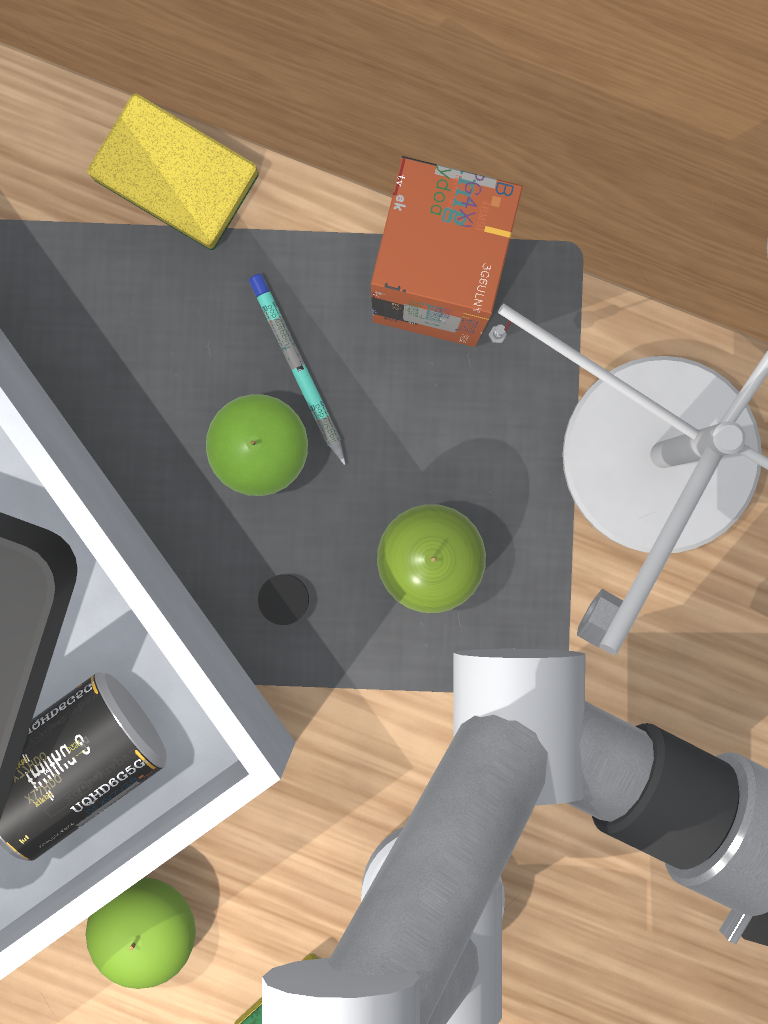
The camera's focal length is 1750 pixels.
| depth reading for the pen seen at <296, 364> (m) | 1.148 |
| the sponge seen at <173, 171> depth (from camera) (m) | 1.133 |
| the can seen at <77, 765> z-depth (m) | 1.079 |
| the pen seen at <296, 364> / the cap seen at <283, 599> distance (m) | 0.154 |
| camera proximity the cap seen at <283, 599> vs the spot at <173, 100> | cap seen at <283, 599> |
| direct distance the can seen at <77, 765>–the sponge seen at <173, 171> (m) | 0.385 |
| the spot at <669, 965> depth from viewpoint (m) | 1.155 |
